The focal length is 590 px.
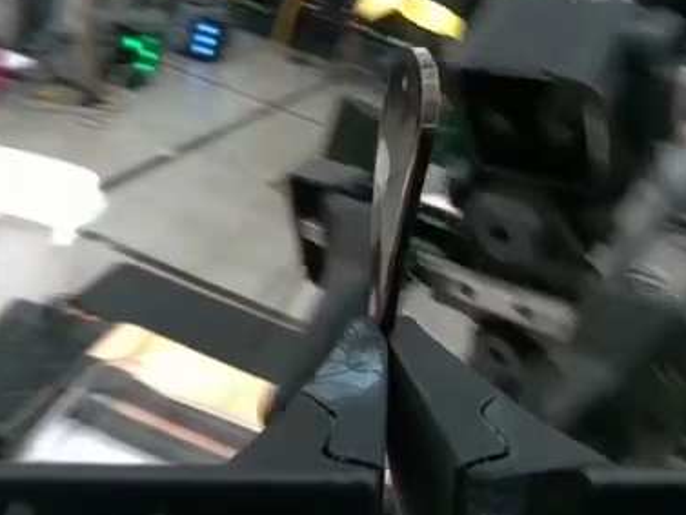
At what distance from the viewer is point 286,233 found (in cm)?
325.9

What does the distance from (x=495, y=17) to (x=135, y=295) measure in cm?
225.1

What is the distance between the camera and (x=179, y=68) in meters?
5.494

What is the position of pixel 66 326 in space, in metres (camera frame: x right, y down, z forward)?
(-0.534, 0.133, 1.115)

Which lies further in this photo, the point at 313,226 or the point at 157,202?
the point at 157,202

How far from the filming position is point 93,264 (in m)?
2.381

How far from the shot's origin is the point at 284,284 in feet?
9.048

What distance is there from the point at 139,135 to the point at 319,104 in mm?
2417

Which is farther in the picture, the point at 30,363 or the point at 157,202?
the point at 157,202

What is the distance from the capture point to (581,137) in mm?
163

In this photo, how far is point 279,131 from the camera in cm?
493.1

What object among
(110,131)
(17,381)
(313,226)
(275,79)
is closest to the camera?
(313,226)

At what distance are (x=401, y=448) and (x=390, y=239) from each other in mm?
33

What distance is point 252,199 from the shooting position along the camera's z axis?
351.6cm

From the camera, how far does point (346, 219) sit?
0.199m

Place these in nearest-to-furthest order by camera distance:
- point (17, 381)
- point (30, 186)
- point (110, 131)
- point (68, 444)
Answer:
point (68, 444) → point (17, 381) → point (30, 186) → point (110, 131)

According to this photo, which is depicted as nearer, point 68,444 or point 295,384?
point 295,384

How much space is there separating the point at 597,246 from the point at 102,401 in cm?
54.3

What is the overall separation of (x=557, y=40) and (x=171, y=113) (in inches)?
181.54

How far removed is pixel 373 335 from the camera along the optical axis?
9.6 cm

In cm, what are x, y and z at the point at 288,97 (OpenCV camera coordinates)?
(-53.5, -155.5, 568.9)

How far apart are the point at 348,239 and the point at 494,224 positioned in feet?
0.154

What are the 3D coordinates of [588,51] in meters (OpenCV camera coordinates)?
(0.063, -0.053, 0.152)
